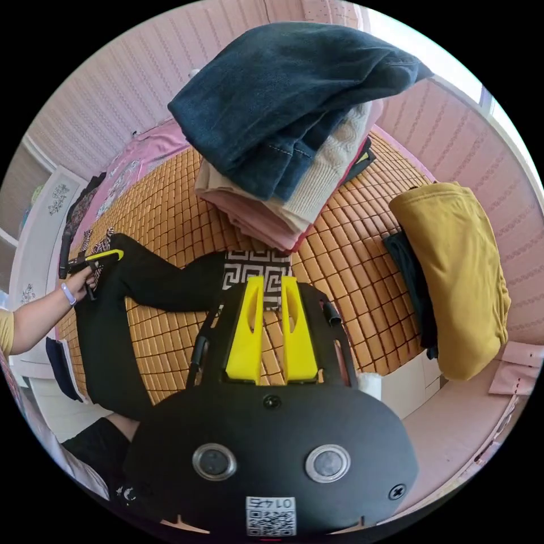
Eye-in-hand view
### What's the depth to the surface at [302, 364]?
about 61 millimetres

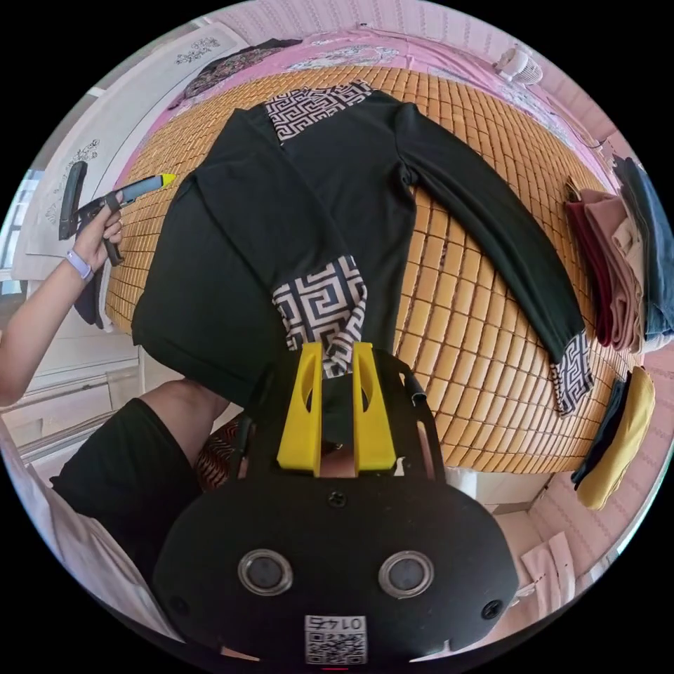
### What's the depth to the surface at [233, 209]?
about 231 millimetres

